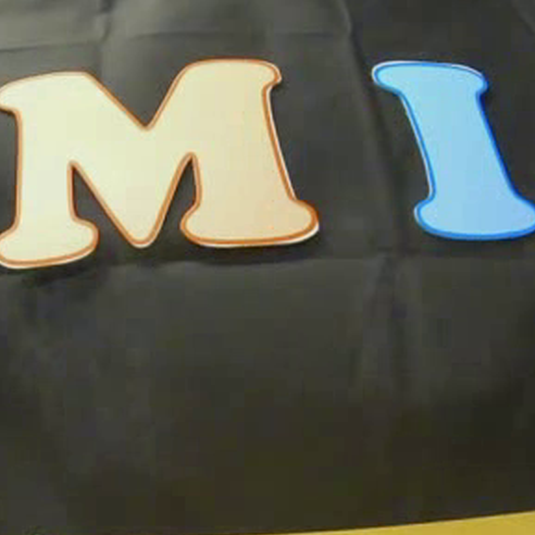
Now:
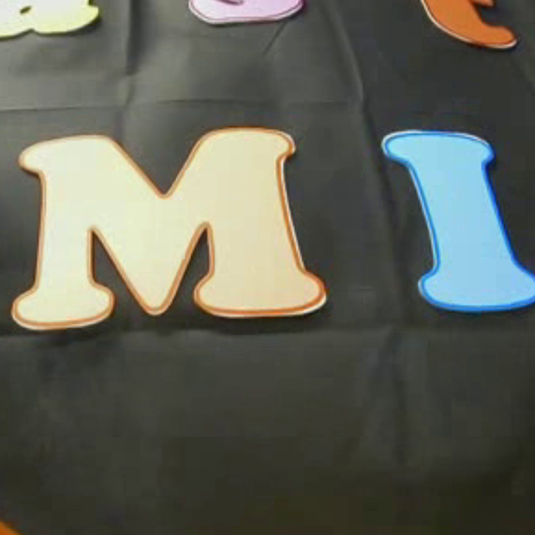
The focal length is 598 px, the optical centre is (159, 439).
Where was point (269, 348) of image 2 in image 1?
[261, 278]
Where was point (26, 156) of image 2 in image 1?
[0, 95]
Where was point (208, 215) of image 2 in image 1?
[192, 146]
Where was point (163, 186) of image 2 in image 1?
[144, 117]
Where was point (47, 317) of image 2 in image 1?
[29, 255]
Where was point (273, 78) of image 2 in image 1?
[255, 10]
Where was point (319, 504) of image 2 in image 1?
[318, 439]
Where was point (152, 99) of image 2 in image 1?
[130, 33]
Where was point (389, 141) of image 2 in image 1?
[379, 71]
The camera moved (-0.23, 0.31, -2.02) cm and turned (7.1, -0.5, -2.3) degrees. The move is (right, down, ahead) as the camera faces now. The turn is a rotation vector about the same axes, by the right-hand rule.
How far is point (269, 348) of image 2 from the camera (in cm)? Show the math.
Same point in image 1: (261, 278)
Lens distortion: too large to triangulate
Depth ≈ 65.6 cm
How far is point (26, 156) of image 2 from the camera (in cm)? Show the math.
Same point in image 1: (0, 95)
Lens distortion: too large to triangulate
Depth ≈ 69.7 cm
